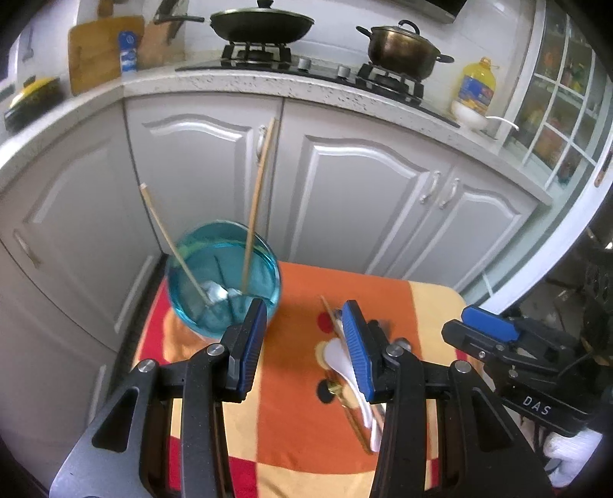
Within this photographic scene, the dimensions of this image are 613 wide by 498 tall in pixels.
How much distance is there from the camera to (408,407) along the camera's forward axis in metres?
0.05

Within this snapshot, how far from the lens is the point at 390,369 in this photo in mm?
72

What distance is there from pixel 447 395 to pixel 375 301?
341 millimetres

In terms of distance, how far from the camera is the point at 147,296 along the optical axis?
0.78 meters

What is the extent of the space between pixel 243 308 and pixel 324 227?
0.49 metres

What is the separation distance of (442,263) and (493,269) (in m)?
0.31

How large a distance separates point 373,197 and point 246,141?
36.0 cm

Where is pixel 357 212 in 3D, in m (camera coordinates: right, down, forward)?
(0.153, -0.108, 0.654)

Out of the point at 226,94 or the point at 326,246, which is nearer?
the point at 226,94

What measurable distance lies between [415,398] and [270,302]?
191mm

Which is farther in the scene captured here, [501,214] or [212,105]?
[501,214]

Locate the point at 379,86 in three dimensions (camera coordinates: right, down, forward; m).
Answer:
(0.226, -0.489, 0.552)

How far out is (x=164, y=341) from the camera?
0.28 meters

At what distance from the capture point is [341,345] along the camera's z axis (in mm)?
316

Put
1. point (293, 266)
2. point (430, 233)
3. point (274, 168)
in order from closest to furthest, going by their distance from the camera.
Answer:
point (293, 266) < point (274, 168) < point (430, 233)

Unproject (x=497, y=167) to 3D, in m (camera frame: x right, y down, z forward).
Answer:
(0.516, -0.223, 0.441)

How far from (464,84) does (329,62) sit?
22.99 inches

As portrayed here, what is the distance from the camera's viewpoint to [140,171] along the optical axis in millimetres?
578

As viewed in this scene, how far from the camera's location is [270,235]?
2.473 feet

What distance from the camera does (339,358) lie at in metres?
0.30

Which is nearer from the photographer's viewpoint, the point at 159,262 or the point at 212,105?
the point at 212,105

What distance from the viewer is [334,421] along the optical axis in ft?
0.83

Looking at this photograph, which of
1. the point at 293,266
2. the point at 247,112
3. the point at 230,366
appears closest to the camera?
the point at 230,366
